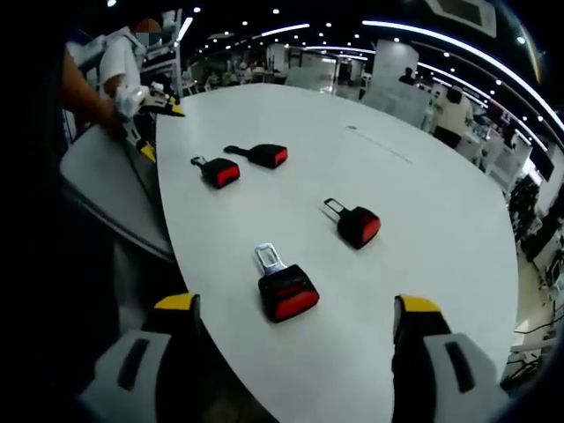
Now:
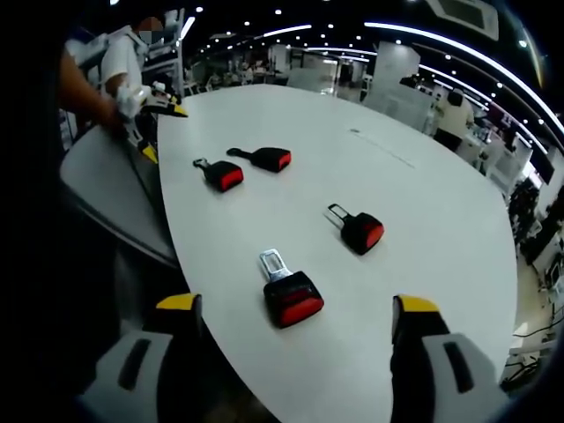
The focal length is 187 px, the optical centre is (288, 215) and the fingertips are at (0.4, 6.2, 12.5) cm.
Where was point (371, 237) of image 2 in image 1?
[367, 231]
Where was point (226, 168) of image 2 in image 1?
[222, 165]
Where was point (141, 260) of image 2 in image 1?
[138, 253]
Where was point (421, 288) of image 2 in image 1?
[421, 286]
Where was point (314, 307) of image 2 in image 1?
[309, 302]
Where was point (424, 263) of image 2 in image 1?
[422, 258]
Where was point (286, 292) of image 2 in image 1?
[281, 286]
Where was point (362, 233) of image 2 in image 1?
[358, 228]
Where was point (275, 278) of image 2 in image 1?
[270, 272]
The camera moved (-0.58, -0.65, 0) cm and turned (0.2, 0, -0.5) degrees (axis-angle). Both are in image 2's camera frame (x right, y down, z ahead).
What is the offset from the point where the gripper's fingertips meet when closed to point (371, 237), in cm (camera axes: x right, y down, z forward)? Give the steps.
Same point in image 1: (367, 231)
Lens distortion: small
With the camera's turn undone = (367, 231) rotated by (-0.2, 0, 0.5) degrees = (367, 232)
Shift in y = 232 - 237 = -5 px, too small to triangulate
Depth by eye ~ 22.4 cm
Right of the camera ~ 10.8 cm
Down from the camera ~ 2.9 cm
Offset = (right, down, depth) - fingertips = (10.8, 2.9, 22.4) - (0.4, 6.2, 12.5) = (10.4, -3.3, 9.9) cm
Would the fingertips close on that exact spot? no
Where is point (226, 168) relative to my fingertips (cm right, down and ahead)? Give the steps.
Same point in image 1: (222, 165)
Lens distortion: small
With the camera's turn undone = (222, 165) rotated by (-0.2, 0, 0.5) degrees = (222, 165)
Shift in x = 222 - 226 = -4 px, too small to triangulate
Depth by eye ~ 30.6 cm
Right of the camera ~ -10.8 cm
Down from the camera ~ -8.1 cm
Offset = (right, down, depth) - fingertips = (-10.8, -8.1, 30.6) - (0.4, 6.2, 12.5) = (-11.2, -14.3, 18.1) cm
Would the fingertips close on that exact spot? no
